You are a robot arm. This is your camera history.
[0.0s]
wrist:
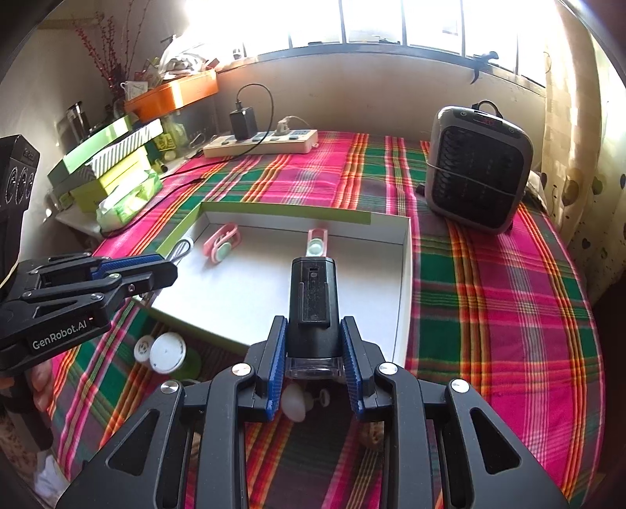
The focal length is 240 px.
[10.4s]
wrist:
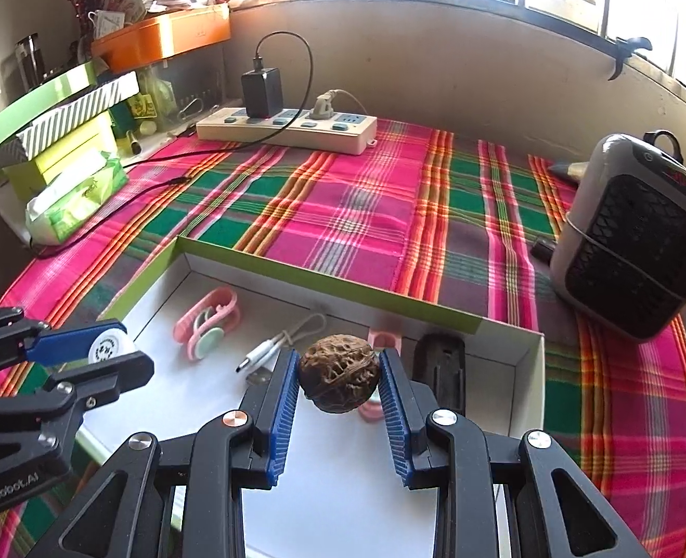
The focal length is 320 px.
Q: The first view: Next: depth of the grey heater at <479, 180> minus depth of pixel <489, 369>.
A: 0.056 meters more distance.
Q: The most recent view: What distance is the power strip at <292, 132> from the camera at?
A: 0.358 meters or so.
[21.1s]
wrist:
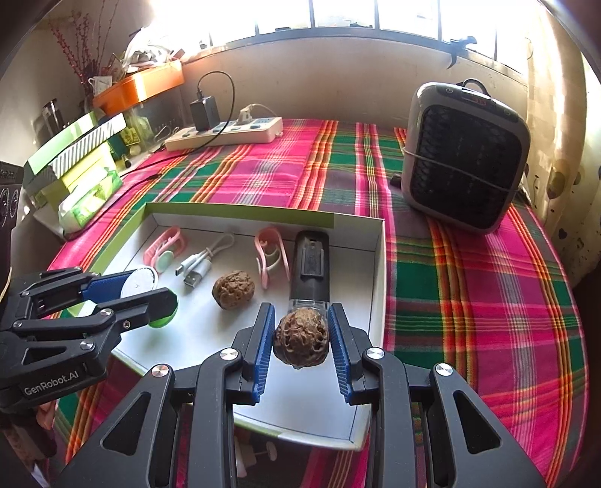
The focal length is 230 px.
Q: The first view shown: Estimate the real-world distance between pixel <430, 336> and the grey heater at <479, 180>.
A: Looks like 0.165 meters.
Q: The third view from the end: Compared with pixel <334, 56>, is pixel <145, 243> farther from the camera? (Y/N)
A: N
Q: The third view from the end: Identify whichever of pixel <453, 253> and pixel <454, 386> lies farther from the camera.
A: Pixel <453, 253> is further away.
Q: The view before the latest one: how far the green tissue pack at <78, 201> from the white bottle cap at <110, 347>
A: 0.263 meters
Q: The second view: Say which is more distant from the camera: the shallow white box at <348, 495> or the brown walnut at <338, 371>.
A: the shallow white box
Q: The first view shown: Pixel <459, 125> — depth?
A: 0.174 meters or so.
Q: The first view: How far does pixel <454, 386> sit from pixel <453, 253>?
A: ~0.193 meters
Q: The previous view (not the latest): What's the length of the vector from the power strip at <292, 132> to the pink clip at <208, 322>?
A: They're about 0.275 meters apart.
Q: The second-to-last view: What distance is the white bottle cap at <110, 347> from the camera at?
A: Approximately 0.122 meters.
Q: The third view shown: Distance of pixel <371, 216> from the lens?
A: That's 0.216 meters.
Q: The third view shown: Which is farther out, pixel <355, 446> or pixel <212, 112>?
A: That would be pixel <212, 112>.
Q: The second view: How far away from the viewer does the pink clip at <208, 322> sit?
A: Depth: 0.173 meters.
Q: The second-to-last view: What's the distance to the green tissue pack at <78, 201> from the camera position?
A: About 0.263 meters from the camera.
